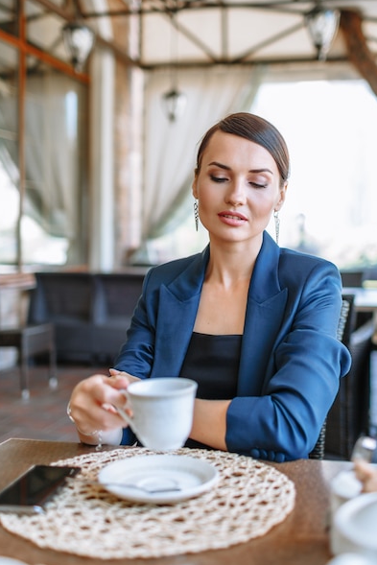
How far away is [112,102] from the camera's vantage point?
8.01 m

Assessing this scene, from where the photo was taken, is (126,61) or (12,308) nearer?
(12,308)

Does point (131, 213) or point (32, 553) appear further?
point (131, 213)

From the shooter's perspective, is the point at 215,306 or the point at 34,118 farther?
the point at 34,118

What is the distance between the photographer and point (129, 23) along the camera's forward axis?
8.22 meters

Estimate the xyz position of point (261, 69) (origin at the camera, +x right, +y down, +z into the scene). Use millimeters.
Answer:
(948, -2769, 8442)

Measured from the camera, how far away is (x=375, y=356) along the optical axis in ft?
22.0

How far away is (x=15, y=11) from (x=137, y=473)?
19.9ft

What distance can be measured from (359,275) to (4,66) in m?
3.84

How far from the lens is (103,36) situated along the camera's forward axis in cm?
750

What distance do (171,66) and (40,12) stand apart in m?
2.45

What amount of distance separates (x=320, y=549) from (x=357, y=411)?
2465 mm

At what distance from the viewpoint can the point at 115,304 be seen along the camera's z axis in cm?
585

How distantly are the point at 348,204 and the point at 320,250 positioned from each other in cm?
71

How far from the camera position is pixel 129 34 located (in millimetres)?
8286

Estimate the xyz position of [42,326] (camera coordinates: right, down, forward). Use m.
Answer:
(-1.12, 0.34, 4.98)

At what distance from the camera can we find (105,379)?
3.73ft

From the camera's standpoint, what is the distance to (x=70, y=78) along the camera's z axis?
737 centimetres

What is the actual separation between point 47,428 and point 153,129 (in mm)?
5727

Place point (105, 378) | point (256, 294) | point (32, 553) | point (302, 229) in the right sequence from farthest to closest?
point (302, 229) > point (256, 294) > point (105, 378) > point (32, 553)

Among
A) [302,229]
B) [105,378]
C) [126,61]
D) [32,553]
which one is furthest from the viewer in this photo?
[126,61]

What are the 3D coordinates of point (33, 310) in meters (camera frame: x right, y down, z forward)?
(-1.42, 0.25, 5.91)

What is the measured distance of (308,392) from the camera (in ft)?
3.94
